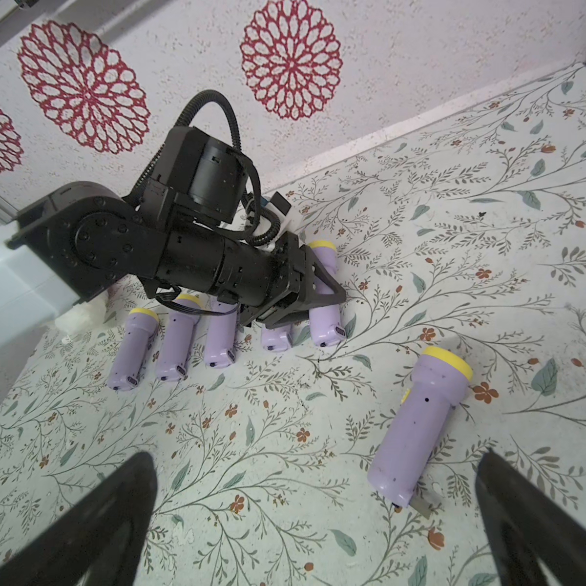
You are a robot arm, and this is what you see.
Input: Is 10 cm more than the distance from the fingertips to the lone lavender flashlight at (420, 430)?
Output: No
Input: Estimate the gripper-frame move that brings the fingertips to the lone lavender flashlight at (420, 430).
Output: 8.2 cm right, 12.6 cm down, 12.6 cm forward
